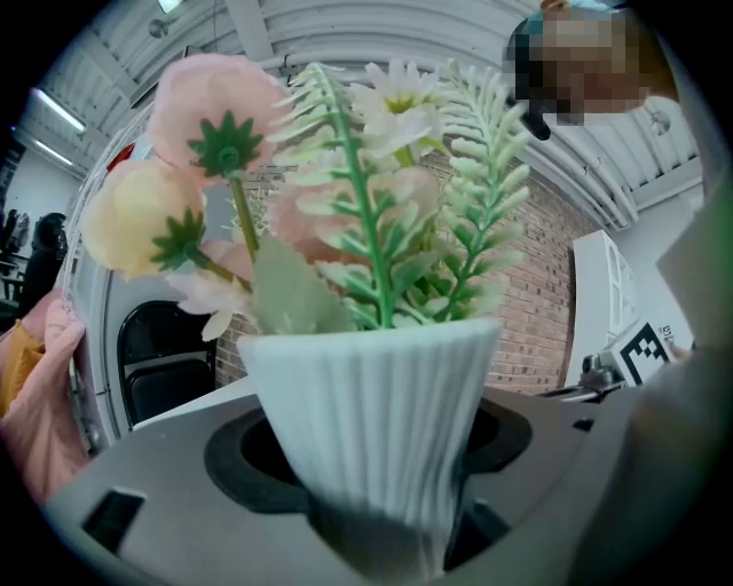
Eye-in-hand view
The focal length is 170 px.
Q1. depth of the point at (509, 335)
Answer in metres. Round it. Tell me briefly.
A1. The camera is 0.75 meters from the point at (509, 335).

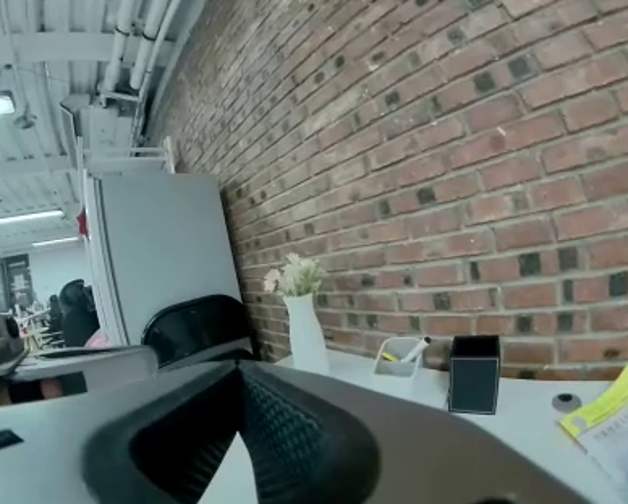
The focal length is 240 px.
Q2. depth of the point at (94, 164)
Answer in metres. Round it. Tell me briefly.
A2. The camera is 1.05 meters from the point at (94, 164).

